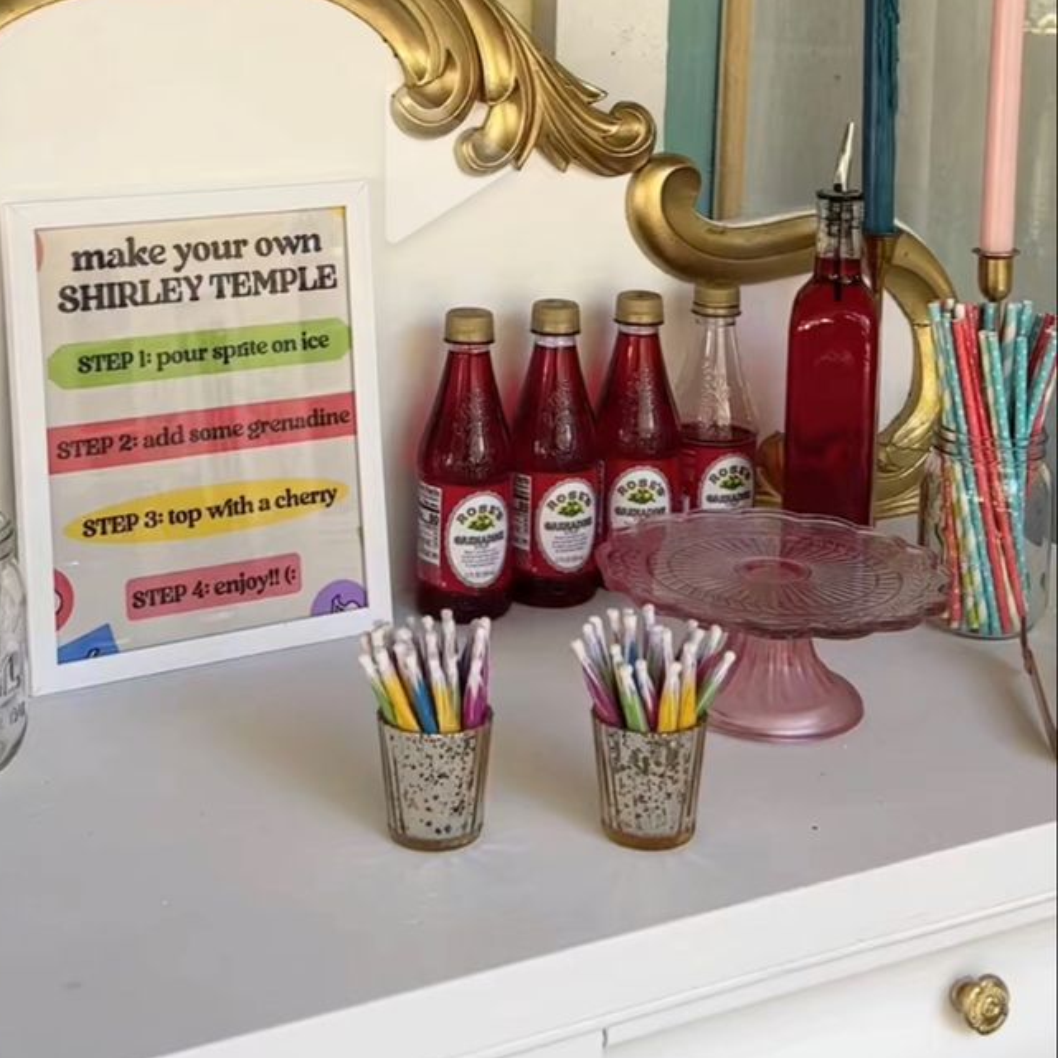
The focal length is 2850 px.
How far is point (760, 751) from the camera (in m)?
1.626
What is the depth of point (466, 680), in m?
1.500
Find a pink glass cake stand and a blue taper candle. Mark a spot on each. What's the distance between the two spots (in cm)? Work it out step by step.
Pink glass cake stand: pixel (779, 606), depth ≈ 161.9 cm
Blue taper candle: pixel (878, 81), depth ≈ 171.2 cm
Gap across the image ≈ 32.2 cm
Depth gap = 171.2 - 161.9 = 9.3 cm
Distance = √(gap across the image² + depth gap²) = √(32.2² + 9.3²) = 33.5 cm
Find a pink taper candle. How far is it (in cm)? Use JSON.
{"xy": [1006, 78], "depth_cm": 167.0}
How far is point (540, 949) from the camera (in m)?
1.430
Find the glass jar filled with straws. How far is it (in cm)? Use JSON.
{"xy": [649, 720], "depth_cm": 150.0}
